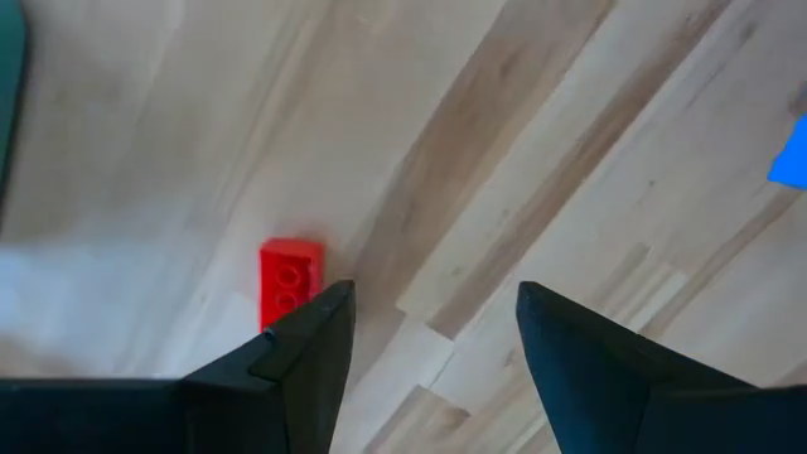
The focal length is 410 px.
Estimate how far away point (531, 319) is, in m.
0.098
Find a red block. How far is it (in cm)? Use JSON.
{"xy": [293, 256], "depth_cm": 22.5}
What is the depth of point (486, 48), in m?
0.204
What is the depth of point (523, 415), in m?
0.275
